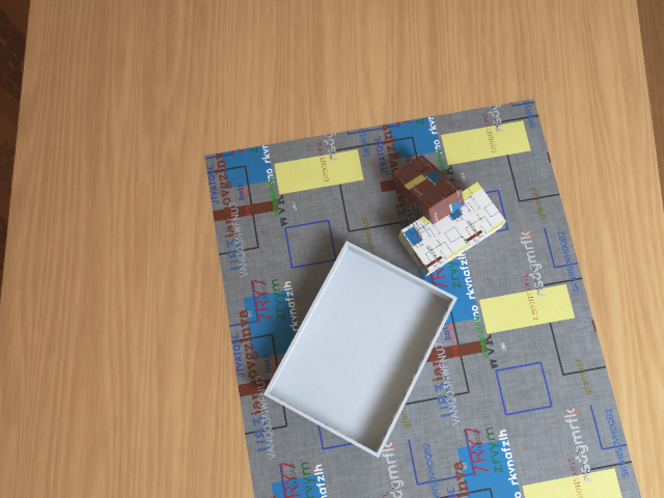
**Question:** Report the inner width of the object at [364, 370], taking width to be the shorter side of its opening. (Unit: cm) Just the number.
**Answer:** 12.9

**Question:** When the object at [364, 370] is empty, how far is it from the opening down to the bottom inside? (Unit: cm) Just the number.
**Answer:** 2.1

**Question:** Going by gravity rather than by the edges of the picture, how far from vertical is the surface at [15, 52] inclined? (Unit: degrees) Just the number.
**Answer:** 0

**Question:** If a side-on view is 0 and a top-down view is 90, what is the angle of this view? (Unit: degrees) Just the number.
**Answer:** 77

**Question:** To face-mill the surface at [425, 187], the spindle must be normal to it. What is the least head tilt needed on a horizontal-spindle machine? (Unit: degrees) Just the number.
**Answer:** 58

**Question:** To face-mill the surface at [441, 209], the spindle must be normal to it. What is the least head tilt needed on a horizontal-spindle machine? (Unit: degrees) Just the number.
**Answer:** 33

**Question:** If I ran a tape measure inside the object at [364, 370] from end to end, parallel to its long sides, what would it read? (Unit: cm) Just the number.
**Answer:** 18.1

